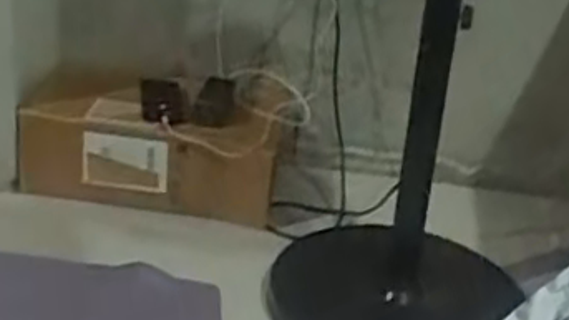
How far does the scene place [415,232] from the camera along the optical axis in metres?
1.715

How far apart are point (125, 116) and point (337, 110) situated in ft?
1.620

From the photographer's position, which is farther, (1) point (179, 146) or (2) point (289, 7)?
(2) point (289, 7)

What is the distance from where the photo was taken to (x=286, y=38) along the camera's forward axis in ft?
7.422

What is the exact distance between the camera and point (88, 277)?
63.9cm

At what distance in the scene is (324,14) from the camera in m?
2.044

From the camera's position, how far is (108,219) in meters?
1.837

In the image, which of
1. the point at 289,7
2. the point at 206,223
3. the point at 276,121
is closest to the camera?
the point at 206,223

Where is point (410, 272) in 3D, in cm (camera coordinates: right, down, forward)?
(22.2, 19.9, 168.5)

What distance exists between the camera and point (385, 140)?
7.524 ft

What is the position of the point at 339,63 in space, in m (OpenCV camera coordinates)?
(0.122, -0.215, 2.136)

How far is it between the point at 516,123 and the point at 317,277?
0.707 metres

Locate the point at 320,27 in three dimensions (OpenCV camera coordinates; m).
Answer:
(0.077, -0.280, 2.015)

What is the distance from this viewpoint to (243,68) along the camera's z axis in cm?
221.3

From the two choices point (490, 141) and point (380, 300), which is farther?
point (490, 141)

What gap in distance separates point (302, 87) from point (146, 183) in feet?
1.683

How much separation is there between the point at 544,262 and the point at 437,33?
0.702 m

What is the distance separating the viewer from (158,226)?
5.985 ft

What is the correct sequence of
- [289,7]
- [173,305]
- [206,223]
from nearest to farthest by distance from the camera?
[173,305] < [206,223] < [289,7]

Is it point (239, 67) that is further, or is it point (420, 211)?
point (239, 67)

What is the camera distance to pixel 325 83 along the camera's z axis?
2.116m

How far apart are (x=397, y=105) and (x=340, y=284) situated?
0.839 metres

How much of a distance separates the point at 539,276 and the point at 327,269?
0.456 metres
